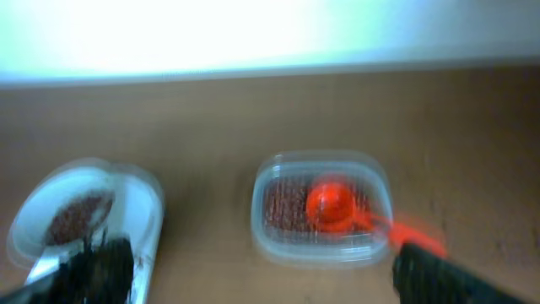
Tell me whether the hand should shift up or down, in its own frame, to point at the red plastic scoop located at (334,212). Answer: In the end effector's frame, the vertical direction toward the red plastic scoop located at (334,212) is down.
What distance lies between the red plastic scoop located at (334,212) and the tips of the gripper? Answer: The red plastic scoop located at (334,212) is 25.4 centimeters away.
